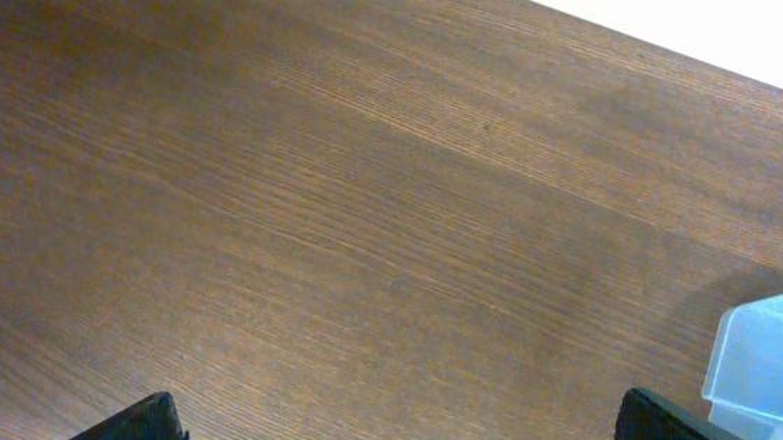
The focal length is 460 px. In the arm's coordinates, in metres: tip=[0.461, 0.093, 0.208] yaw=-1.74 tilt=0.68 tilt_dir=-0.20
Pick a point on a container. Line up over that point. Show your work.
Container: at (779, 373)
Spot straight below the gripper: (395, 377)
Gap right in the picture ≈ 0.260 m
Gap up in the picture ≈ 0.005 m
Picture right, in the arm's axes = (cos(yaw), sin(yaw)) = (cos(-1.74), sin(-1.74)) = (-0.168, -0.986)
Picture up, in the arm's axes = (-sin(yaw), cos(yaw)) = (0.986, -0.168)
Move = gap right × picture right + gap up × picture up = 0.260 × (-0.168, -0.986) + 0.005 × (0.986, -0.168) = (-0.039, -0.257) m
Target = tip + move = (0.461, 0.093) + (-0.039, -0.257) = (0.422, -0.164) m
Length of the move = √((-0.039)² + (-0.257)²) = 0.260 m
Already lined up (within 0.02 m)? 0.260 ≥ 0.02, so no
